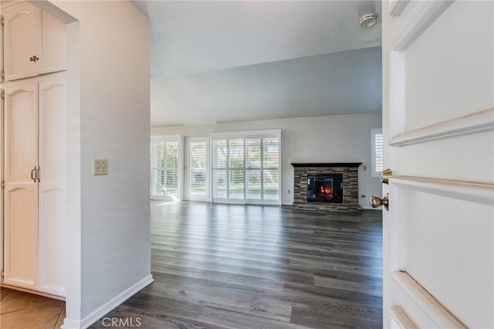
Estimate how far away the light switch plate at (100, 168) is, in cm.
165.1
